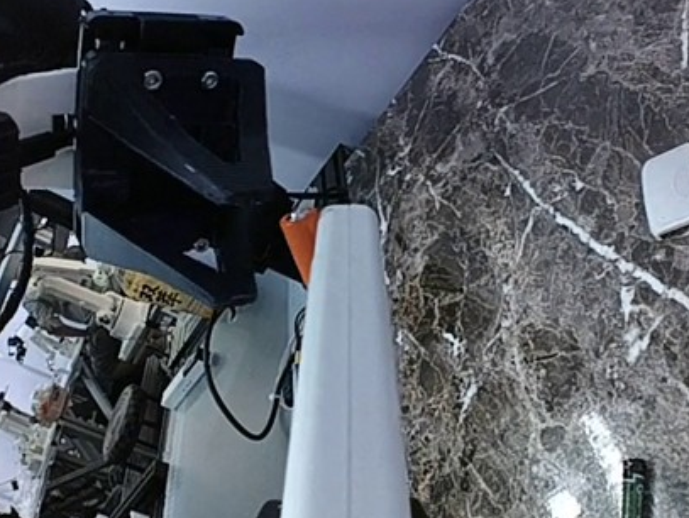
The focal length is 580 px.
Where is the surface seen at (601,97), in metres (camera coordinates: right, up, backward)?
(0.175, 0.108, -0.357)

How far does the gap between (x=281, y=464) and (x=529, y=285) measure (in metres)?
0.306

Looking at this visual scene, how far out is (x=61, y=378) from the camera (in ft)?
10.953

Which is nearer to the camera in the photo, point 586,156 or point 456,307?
point 586,156

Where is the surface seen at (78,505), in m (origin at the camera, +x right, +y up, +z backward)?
(-1.534, -1.446, -2.933)

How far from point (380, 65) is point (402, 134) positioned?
0.130 metres

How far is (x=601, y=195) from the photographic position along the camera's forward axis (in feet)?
1.070

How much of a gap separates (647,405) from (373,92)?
56.0 cm

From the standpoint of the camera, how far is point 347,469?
0.073 meters

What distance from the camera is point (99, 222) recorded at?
19.9 cm

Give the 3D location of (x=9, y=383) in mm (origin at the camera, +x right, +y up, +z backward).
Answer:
(-2159, -826, -3272)

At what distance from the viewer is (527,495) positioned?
0.927ft

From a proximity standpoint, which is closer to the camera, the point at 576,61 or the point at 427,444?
the point at 427,444

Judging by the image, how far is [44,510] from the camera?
278.6cm

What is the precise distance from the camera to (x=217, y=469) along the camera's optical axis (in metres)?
0.659

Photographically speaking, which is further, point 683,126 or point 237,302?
point 683,126

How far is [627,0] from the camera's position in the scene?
1.201ft

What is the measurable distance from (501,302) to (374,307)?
0.915ft

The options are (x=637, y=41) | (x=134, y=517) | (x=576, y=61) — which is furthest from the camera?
(x=134, y=517)

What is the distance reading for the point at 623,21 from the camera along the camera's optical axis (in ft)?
1.187

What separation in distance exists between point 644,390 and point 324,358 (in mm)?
219

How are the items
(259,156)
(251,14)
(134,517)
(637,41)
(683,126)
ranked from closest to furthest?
(259,156) → (683,126) → (637,41) → (251,14) → (134,517)

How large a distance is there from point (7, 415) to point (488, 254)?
3.412 m
